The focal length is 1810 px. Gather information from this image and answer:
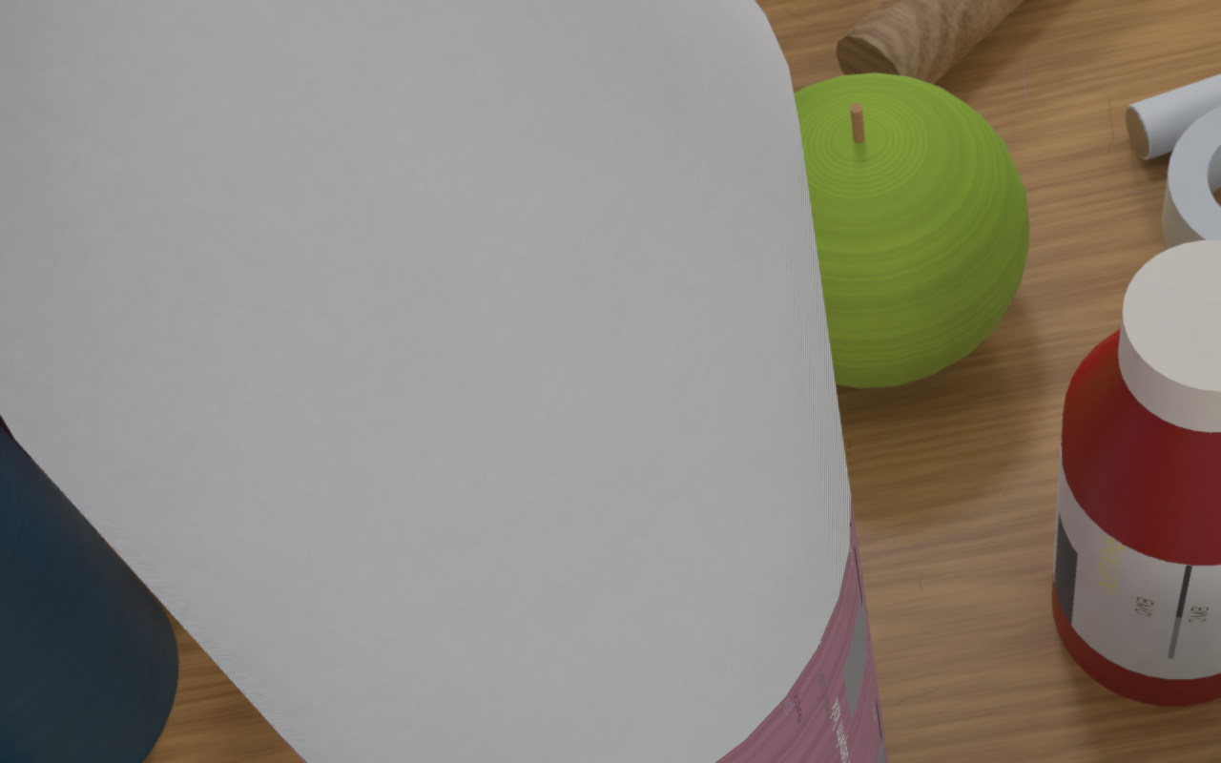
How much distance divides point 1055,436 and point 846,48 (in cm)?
11.8

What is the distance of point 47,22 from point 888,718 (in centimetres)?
28.5

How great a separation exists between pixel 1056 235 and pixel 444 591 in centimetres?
30.9

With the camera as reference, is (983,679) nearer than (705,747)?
No

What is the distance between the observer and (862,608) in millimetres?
264

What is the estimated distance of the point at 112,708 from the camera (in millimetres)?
396

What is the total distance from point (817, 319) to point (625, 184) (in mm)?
45

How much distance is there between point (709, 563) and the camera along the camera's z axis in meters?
0.190

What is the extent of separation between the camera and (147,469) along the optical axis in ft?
0.536

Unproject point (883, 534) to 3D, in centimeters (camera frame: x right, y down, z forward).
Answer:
(6.2, 3.5, 41.2)

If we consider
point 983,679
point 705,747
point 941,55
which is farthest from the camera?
point 941,55

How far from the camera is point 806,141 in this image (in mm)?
393

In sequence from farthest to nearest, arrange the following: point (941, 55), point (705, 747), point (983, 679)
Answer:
point (941, 55), point (983, 679), point (705, 747)

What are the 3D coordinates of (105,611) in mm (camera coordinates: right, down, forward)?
(-108, 49, 389)

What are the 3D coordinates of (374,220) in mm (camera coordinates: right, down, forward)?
(-19, -13, 147)

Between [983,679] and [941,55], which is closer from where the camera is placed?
[983,679]

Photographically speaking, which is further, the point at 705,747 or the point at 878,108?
the point at 878,108

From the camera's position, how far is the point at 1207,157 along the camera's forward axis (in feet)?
1.404

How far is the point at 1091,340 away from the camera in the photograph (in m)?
0.429

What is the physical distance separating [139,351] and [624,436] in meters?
0.043

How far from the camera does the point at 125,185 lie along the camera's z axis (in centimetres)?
14.8

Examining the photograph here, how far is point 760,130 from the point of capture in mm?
173

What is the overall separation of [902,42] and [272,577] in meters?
0.325
